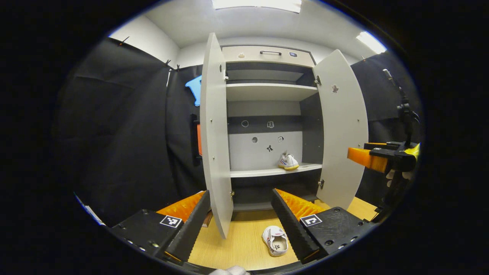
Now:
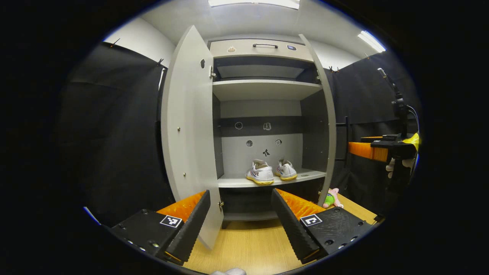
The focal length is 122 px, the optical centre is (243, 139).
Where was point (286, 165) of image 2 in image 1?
[289, 156]
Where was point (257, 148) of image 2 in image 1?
[261, 144]
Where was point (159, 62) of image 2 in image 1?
[167, 63]
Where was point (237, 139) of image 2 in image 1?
[243, 136]
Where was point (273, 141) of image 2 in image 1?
[276, 137]
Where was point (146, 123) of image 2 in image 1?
[154, 121]
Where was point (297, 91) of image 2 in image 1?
[297, 94]
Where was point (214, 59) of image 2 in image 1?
[226, 63]
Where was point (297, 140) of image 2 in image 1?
[297, 137]
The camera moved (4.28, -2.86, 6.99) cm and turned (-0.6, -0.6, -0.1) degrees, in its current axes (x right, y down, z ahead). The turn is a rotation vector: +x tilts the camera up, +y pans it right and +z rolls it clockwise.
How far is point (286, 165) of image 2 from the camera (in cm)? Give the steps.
Match in image 1: (289, 156)
Lens distortion: too large to triangulate
Estimated depth: about 40.1 cm
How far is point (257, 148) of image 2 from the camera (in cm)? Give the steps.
Match in image 1: (261, 144)
Lens distortion: small
With the camera's turn undone = (261, 144) rotated by (0.6, 0.6, 0.1) degrees = (262, 143)
Shift in x = 262 - 257 = 5 px, too small to triangulate
Estimated depth: about 67.2 cm
